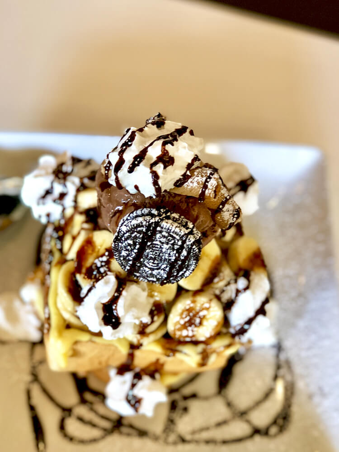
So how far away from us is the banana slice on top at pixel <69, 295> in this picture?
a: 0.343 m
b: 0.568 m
a
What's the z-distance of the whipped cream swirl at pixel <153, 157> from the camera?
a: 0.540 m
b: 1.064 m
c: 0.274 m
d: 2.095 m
c
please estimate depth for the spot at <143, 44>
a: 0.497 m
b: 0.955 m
a
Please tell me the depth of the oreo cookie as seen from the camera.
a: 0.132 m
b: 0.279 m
b
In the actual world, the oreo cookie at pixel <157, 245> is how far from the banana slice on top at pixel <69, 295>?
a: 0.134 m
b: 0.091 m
b
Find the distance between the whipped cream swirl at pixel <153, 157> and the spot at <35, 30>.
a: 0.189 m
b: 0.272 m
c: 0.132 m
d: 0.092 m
b
